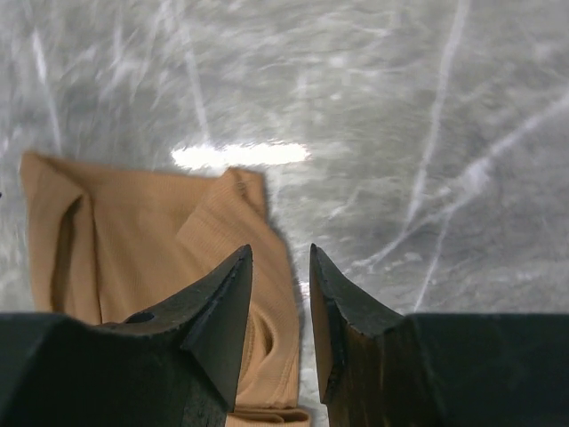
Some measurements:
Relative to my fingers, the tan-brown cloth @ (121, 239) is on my left.
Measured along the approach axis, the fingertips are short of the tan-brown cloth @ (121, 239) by 0.053 m.
